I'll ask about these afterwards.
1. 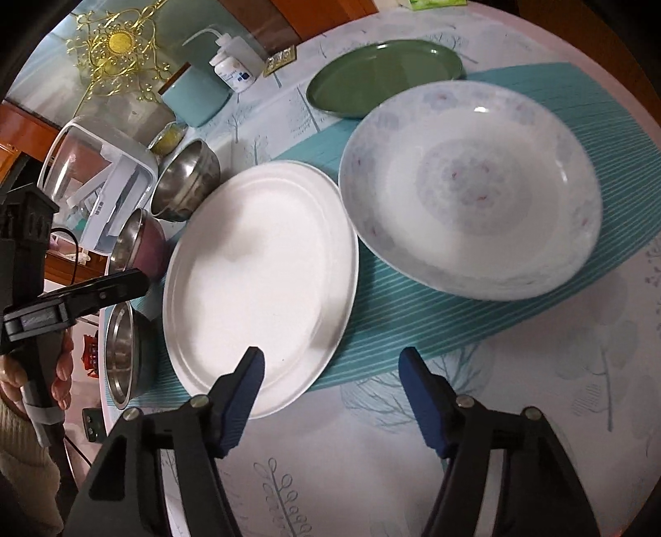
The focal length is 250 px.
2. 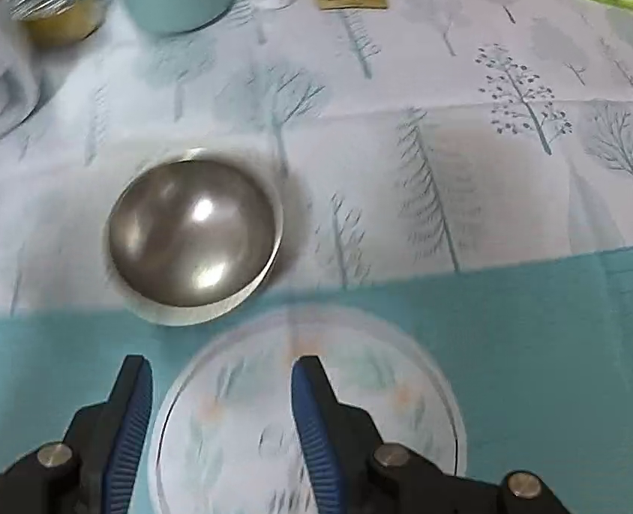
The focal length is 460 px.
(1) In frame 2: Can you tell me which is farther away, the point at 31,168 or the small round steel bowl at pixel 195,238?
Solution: point at 31,168
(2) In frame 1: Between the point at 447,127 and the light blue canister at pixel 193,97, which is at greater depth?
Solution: light blue canister at pixel 193,97
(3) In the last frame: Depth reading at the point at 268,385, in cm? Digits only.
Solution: 28.7
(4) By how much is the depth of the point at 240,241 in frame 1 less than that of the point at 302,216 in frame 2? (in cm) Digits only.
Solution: 9.9
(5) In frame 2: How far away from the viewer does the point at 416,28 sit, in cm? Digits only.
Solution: 40.6
